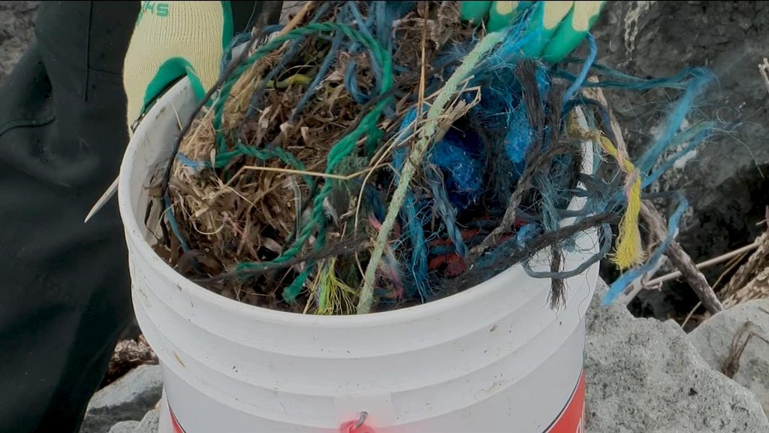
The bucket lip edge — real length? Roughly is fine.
29 cm
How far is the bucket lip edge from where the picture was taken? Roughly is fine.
71 cm
